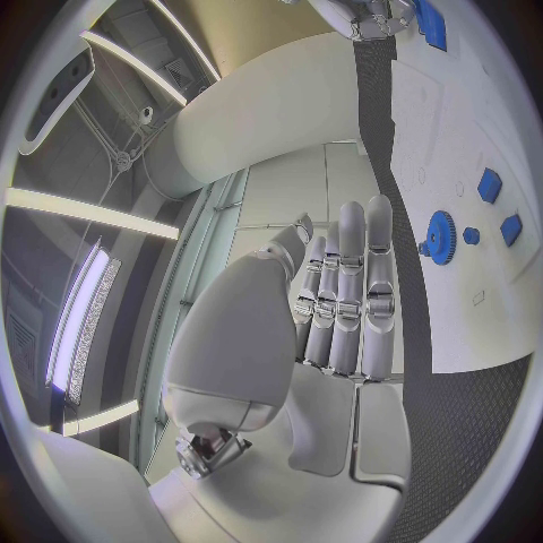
<question>From the camera, how far is pixel x=148, y=223?
A. 52 cm B. 104 cm</question>
<answer>B</answer>
<question>Based on this photo, what's the distance between pixel x=148, y=223 and pixel x=184, y=145?
A. 19 cm B. 127 cm C. 67 cm D. 36 cm</question>
<answer>C</answer>
<question>Depth of pixel x=165, y=255 from the viewer?
A. 76 cm B. 144 cm</question>
<answer>B</answer>
<question>What's the range from the camera to pixel x=355, y=112?
A. 43 cm B. 139 cm C. 77 cm D. 251 cm</question>
<answer>C</answer>
<question>Depth estimate for pixel x=252, y=199, please.
A. 68 cm B. 667 cm C. 145 cm D. 311 cm</question>
<answer>C</answer>
